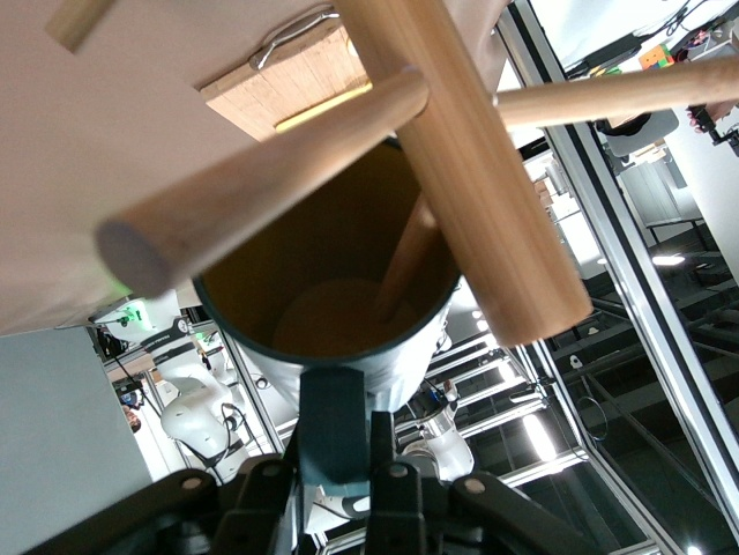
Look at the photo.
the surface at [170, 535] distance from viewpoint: 10.2 cm.
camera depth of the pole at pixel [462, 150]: 10.0 cm.
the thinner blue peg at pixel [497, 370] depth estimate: Thinner blue peg not found.
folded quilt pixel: Not in the image.
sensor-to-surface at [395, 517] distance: 9.4 cm.
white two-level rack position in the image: Not visible.
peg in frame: Yes.
